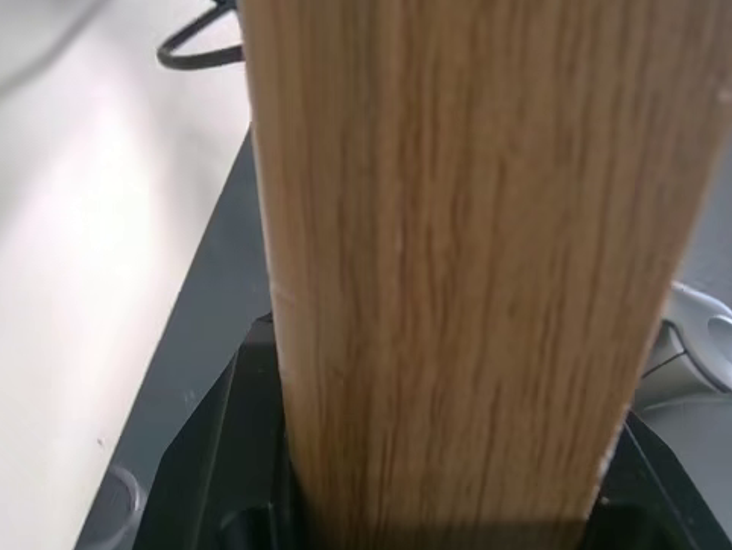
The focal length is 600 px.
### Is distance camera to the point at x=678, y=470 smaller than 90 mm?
Yes.

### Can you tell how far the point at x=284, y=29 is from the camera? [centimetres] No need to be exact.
5 cm.

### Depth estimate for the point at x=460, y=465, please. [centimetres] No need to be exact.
6 cm.

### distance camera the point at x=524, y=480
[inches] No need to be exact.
2 in.

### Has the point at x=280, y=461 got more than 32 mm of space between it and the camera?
Yes.

